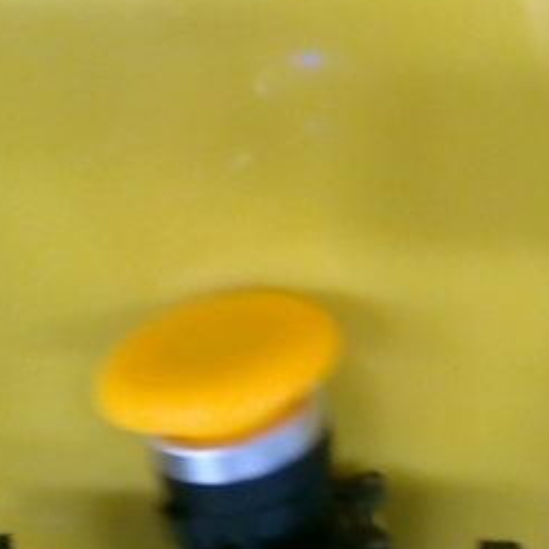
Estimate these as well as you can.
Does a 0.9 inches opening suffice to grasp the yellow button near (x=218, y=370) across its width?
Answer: No
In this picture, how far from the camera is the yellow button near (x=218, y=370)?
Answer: Approximately 5.1 inches
